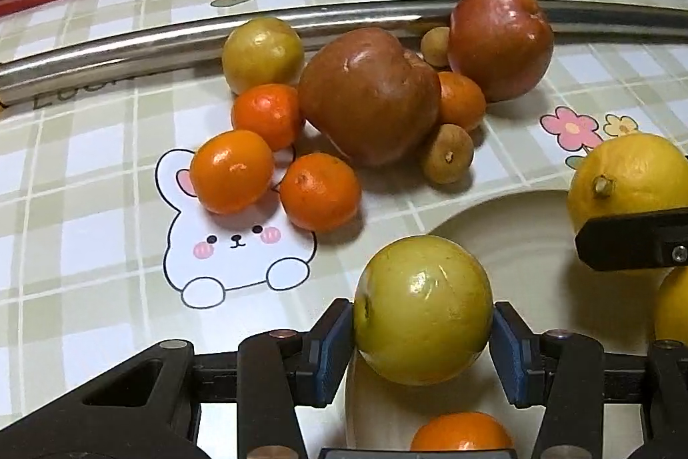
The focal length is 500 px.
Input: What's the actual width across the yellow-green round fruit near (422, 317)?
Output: Just about 1.4 in.
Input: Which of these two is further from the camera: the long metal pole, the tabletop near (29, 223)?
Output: That's the long metal pole.
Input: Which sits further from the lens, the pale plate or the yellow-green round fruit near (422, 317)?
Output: The pale plate, it's more distant.
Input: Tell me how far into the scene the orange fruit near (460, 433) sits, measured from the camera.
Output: It's about 5.1 in away.
